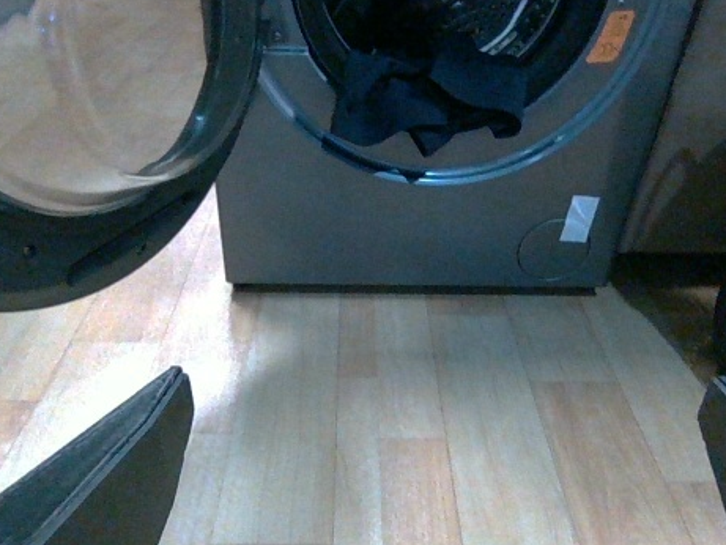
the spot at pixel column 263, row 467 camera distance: 74.2 cm.
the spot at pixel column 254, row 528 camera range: 67.4 cm.
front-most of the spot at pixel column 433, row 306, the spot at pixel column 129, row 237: The spot at pixel column 129, row 237.
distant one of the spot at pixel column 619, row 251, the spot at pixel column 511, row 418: The spot at pixel column 619, row 251.
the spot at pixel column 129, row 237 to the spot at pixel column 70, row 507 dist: 63.4 cm.
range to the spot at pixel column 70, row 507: 7.0 cm.
